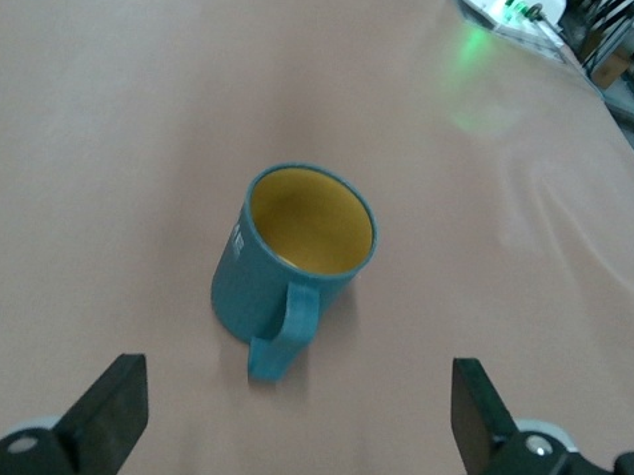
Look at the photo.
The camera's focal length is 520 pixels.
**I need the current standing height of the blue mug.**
I'd say 9.7 centimeters.

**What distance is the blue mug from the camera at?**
It's roughly 33.4 centimeters from the lens.

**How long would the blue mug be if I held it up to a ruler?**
11.7 centimeters, roughly.

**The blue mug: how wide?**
Probably around 6.7 centimeters.

